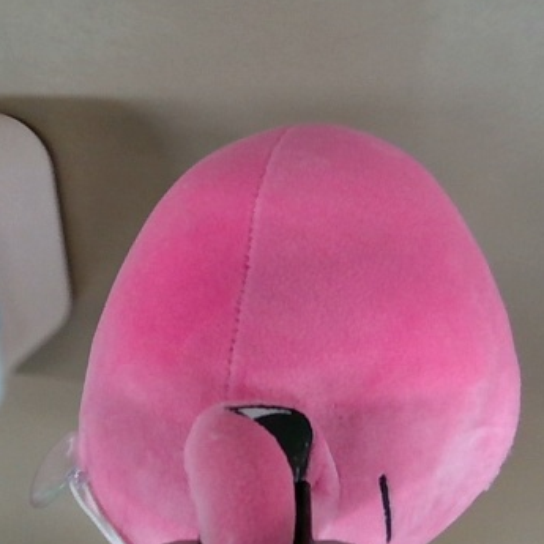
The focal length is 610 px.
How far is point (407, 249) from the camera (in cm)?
21.0
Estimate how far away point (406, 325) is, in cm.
19.0
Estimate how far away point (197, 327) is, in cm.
20.0
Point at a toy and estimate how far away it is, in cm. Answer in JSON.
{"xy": [305, 281], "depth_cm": 19.4}
